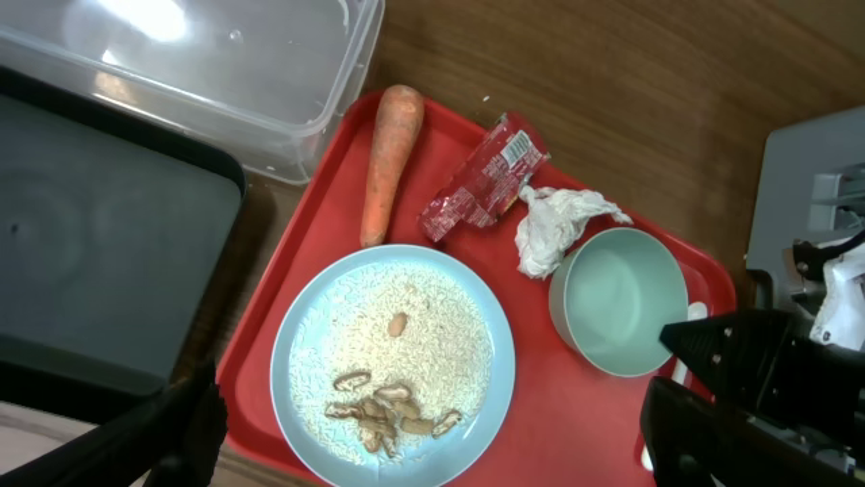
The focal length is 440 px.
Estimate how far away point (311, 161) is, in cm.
33.7
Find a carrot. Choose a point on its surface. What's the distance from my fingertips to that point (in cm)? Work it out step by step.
Where the fingertips would meet: pixel (428, 400), depth ~ 9.5 cm
Carrot: pixel (400, 107), depth ~ 33.0 cm
Forward = object depth - fingertip depth = 33.0 - 9.5 = 23.5 cm
Right of the fingertips ~ -2.4 cm
Down from the fingertips ~ -13.7 cm
Straight-line distance = sqrt(forward**2 + right**2 + down**2) = sqrt(23.5**2 + (-2.4)**2 + (-13.7)**2) = 27.3 cm
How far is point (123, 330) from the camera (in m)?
0.299
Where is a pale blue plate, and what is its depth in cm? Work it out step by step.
Pixel: (454, 451)
Edges: (272, 365), (514, 365)
Size in the image = 514 - 272 = 242 px
Physical size ~ 18.6 cm
Depth = focal length * physical size / size in the image = 440 * 18.6 / 242 = 33.8 cm
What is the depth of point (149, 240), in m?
0.310
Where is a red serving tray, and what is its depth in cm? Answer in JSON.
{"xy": [569, 441], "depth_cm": 37.6}
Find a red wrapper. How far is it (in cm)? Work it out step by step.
Pixel: (476, 198)
Edges: (461, 166), (509, 205)
Size in the image = sqrt((509 - 461)**2 + (205 - 166)**2) = 62 px
Physical size ~ 5.1 cm
Depth = focal length * physical size / size in the image = 440 * 5.1 / 62 = 36.2 cm
